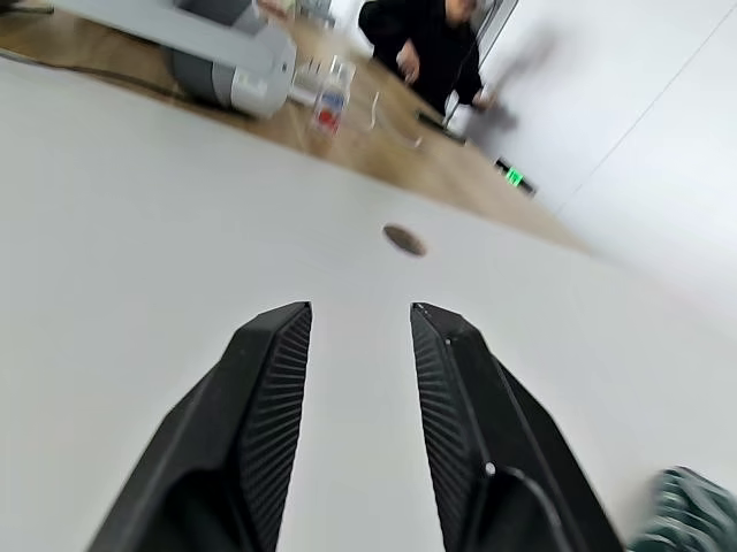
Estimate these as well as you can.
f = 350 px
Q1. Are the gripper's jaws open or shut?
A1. The jaws are open, with a gap between them.

Q2. camera to the surface at (294, 60) distance pls
A2. Looks like 14.1 inches.

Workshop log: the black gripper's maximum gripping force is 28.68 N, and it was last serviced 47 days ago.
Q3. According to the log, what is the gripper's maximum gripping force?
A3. 28.68 N

Q4. Would you say the surface at (456, 359) sits under 6 inches away from the camera? Return a boolean.
A4. True

Q5. How much distance separates the camera from the point at (691, 511)?
A5. Maybe 8.6 inches.

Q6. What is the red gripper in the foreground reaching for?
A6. The gripper is black, not red, and nothing is between its fingers.

Q7. Of the surface at (226, 106) and the surface at (685, 497), which has the smaller depth?
A7. the surface at (685, 497)

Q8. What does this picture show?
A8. A black two-fingered gripper is held over a white tabletop, with a wooden surface holding a clear bottle and grey-and-white equipment behind it, and a person in dark clothing in the background.

